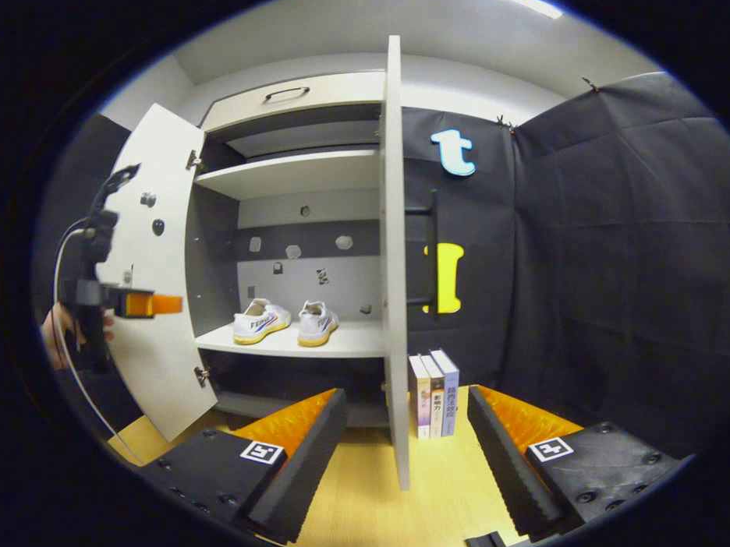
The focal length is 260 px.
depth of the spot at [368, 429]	587 mm.
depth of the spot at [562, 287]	671 mm.
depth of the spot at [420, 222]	902 mm.
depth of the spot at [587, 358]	521 mm.
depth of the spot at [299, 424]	98 mm.
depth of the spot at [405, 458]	206 mm.
